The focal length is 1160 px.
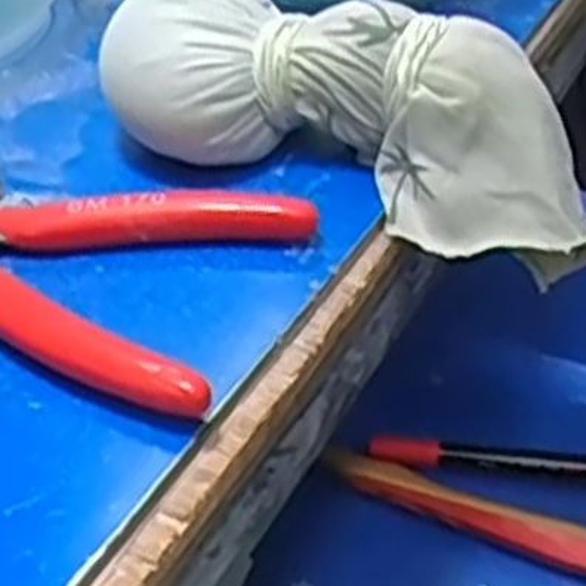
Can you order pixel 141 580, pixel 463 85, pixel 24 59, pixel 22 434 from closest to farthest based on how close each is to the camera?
pixel 141 580, pixel 22 434, pixel 463 85, pixel 24 59

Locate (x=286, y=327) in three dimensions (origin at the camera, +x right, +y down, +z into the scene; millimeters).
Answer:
(-2, 9, 290)

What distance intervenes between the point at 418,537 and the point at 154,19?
201 mm

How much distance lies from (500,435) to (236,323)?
20.2 cm

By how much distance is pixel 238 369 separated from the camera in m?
0.281

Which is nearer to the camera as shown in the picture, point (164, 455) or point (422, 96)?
point (164, 455)

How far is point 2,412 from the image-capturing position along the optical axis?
27.5cm

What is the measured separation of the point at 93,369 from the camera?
27.3 centimetres

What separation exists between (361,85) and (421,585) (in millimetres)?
176

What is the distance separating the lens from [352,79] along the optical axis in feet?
1.039

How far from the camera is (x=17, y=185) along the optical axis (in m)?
0.343

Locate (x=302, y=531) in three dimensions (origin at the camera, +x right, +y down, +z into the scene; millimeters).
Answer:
(3, 83, 409)

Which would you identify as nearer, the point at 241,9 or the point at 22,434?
the point at 22,434

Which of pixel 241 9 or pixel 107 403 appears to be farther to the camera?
pixel 241 9

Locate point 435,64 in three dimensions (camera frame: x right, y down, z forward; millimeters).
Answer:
(38, -62, 310)

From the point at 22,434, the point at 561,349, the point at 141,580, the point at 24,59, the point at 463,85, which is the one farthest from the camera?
the point at 561,349

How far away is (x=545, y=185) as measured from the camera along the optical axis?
1.032ft

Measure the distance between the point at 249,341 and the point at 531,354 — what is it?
206mm

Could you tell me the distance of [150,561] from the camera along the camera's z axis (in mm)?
245

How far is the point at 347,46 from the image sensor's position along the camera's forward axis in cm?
31.3

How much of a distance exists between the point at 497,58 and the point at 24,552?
0.177m

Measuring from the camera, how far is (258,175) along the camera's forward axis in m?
0.340

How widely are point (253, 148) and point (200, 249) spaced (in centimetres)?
4.0
